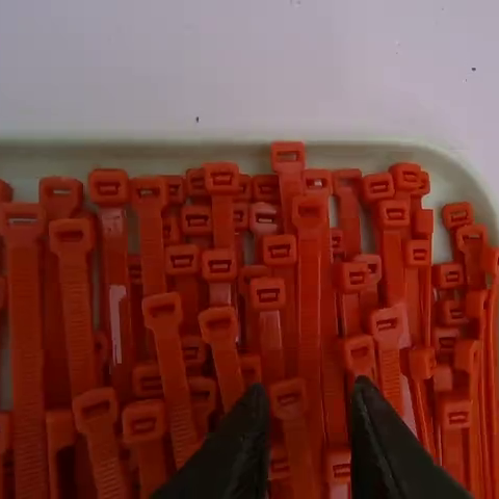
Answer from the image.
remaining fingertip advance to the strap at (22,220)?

0.9 in

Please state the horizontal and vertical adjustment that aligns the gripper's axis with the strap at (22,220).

Left 2.8 in; up 1.4 in

